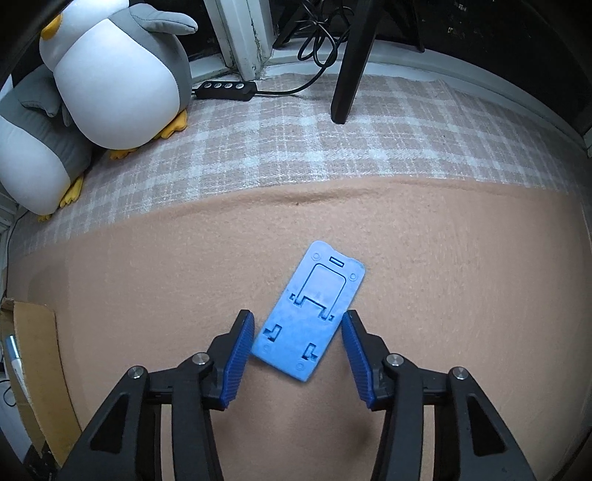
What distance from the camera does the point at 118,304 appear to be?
140 millimetres

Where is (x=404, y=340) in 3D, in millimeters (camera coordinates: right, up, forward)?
(66, -51, 123)

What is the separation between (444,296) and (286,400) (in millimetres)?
120

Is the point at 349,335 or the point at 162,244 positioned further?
the point at 162,244

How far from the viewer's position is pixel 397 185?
0.477 ft

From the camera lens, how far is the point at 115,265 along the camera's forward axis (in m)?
0.148

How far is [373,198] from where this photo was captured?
0.473ft

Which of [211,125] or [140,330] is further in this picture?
[211,125]

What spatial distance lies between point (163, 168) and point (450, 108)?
29.9 centimetres

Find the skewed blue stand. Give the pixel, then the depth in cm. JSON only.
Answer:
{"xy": [309, 311], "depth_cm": 12.5}

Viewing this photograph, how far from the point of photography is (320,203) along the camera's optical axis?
0.478 feet

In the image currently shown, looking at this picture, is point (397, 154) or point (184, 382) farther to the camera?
point (397, 154)

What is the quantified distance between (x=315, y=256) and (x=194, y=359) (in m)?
0.086

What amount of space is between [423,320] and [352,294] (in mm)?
52

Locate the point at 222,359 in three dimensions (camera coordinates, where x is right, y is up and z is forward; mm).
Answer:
(-29, -39, 78)

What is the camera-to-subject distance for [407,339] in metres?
0.123

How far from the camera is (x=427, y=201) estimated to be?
0.141m

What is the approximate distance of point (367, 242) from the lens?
138 mm
